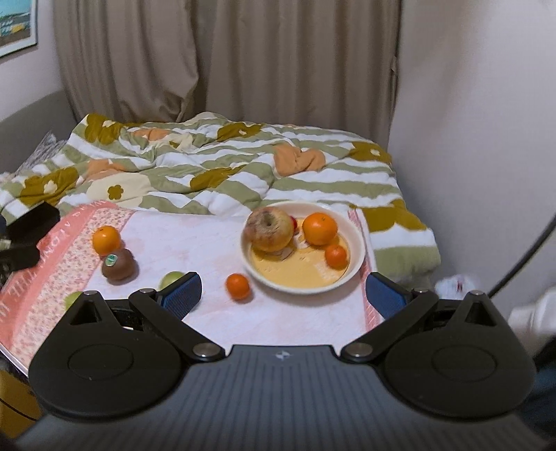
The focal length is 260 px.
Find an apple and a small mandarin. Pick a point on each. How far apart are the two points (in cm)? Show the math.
Apple: pixel (268, 229), depth ≈ 38.4 cm
Small mandarin: pixel (237, 286), depth ≈ 33.8 cm
Difference in the image plane ≈ 8.6 cm
Depth difference = 38.4 - 33.8 = 4.6 cm
Distance = √(difference in the image plane² + depth difference²) = √(8.6² + 4.6²) = 9.8 cm
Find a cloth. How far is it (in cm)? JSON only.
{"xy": [195, 243], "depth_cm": 43.4}
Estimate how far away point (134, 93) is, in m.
1.243
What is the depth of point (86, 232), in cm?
43.4
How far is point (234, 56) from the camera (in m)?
1.235
